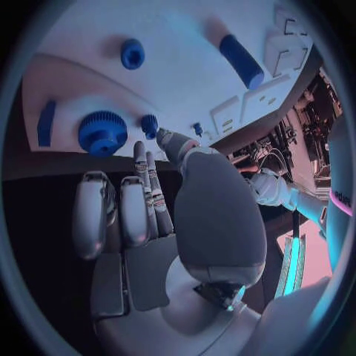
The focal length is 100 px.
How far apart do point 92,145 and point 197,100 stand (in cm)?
13.6

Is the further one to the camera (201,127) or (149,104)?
(201,127)

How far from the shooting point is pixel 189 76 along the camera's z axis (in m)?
0.08

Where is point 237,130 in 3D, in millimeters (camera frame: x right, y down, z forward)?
(194, -119, 261)

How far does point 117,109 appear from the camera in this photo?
0.285 feet

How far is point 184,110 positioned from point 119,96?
0.09 m

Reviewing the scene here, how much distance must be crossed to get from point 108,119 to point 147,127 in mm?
46

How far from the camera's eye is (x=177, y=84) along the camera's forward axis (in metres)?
0.09

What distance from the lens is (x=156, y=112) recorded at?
0.383 ft

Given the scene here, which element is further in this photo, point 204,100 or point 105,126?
point 204,100

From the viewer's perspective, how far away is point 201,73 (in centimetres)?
8.2

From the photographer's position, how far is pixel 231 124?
0.20 metres

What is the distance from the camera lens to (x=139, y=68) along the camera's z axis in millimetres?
61

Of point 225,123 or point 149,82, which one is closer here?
point 149,82

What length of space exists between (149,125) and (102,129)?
5.4cm

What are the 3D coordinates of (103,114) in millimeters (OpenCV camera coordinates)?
(-72, -52, 79)

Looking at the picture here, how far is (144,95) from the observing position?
8.8cm
